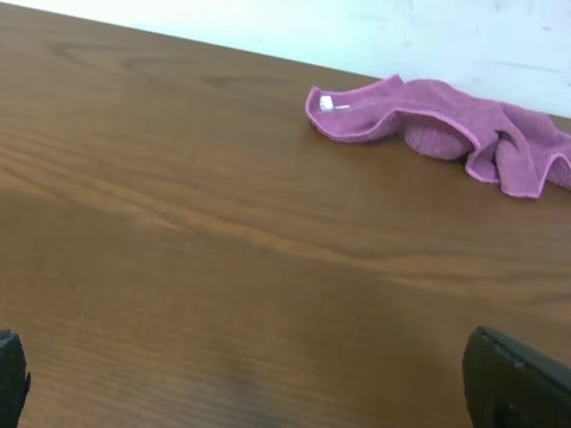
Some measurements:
Q1. I'd like to know the distance between point (426,169) and point (56,276).
Options: 67.5 cm | 34.5 cm
A1. 34.5 cm

Q2. Can you measure point (30,3) to point (351,195)?
Options: 26.9 cm | 54.8 cm
A2. 54.8 cm

Q3. How far does point (351,195) lie from the point of view of this shot?
Options: 40.1 cm | 22.8 cm | 70.6 cm
A3. 40.1 cm

Q4. What depth would a depth sensor at the camera report for point (30,3)?
Options: 60.2 cm | 123.8 cm
A4. 60.2 cm

Q5. depth of point (189,338)
Options: 26.8 cm | 14.7 cm
A5. 26.8 cm

Q6. Estimate the camera's range to point (426,169).
Options: 65.1 cm | 45.6 cm
A6. 45.6 cm

Q7. How much distance separates the camera from point (339,102)?
Options: 104.9 cm | 49.9 cm
A7. 49.9 cm

